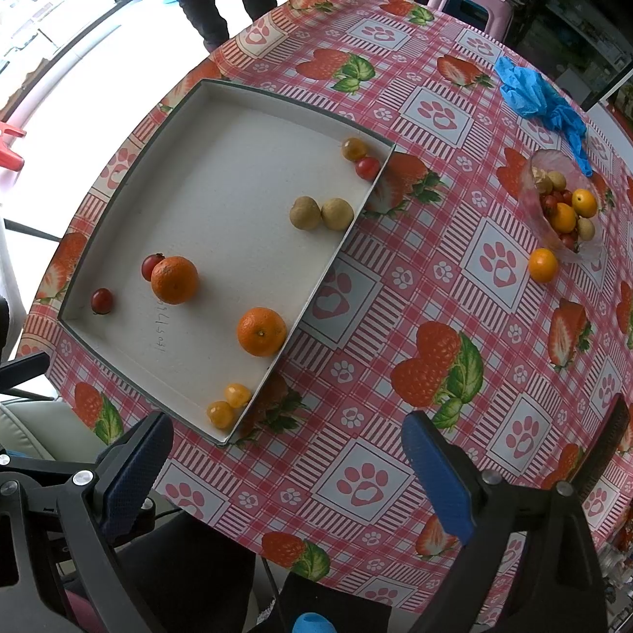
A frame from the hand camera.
The estimated width of the small orange fruit at [262, 330] is 3.8 cm.
In this image, the depth of the red cherry tomato at [367, 168] is roughly 23.0 cm.
The red cherry tomato at [367, 168] and the small orange fruit at [262, 330] are 17.0 cm apart.
